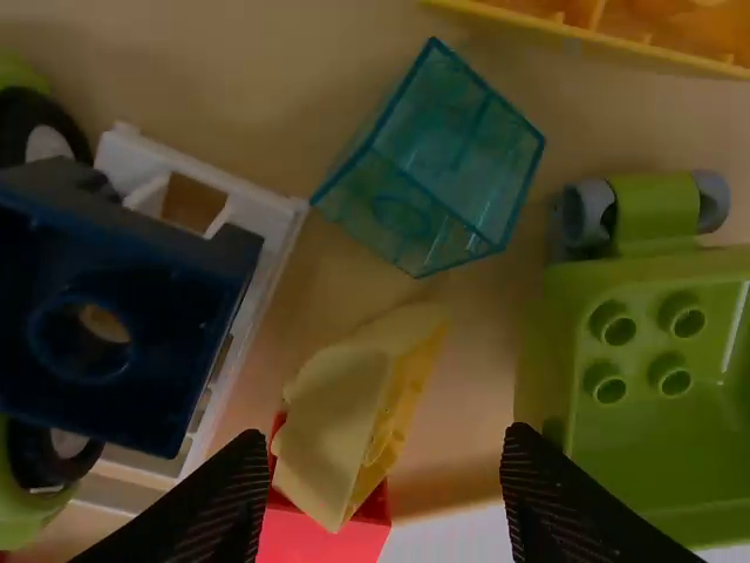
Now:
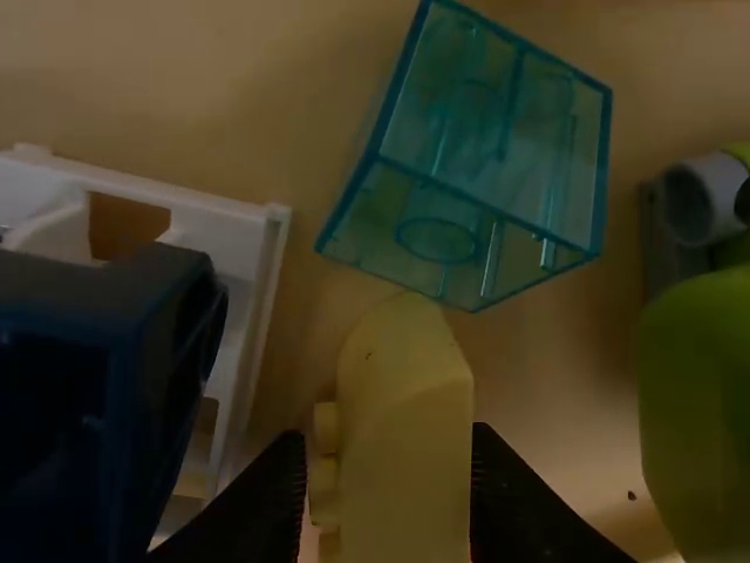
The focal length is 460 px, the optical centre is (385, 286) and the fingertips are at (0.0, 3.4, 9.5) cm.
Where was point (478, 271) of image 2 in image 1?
[425, 248]
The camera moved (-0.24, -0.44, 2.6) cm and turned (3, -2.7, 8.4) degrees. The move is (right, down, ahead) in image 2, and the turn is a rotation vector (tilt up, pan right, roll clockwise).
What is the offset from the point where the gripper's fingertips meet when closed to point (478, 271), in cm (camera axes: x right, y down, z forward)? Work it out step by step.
In image 1: (425, 248)
Lens distortion: small
With the camera's turn undone = (425, 248) rotated by (-3, 2.7, -8.4) degrees = (442, 265)
Disparity in x = 442 - 478 = -36 px
Pixels from centre = 442 - 385 = 57 px
Depth = (focal length * move right - pixels from centre * move ahead) / disparity = (460 * (-0.24) - 57 * 2.6) / (-36) = (-110.4 - 148.2) / (-36) = -258.6 / (-36) = 7.2 cm
Right of the camera = (x - centre x) * depth / focal length = (478 - 385) * 7.2 / 460 = 1.5 cm
Down from the camera = (y - centre y) * depth / focal length = (271 - 286) * 7.2 / 460 = -0.2 cm
Offset = (right, down, depth) - fingertips = (1.5, -0.2, 7.2) - (0.0, 3.4, 9.5) = (1.5, -3.6, -2.3) cm
Between the fingers? no
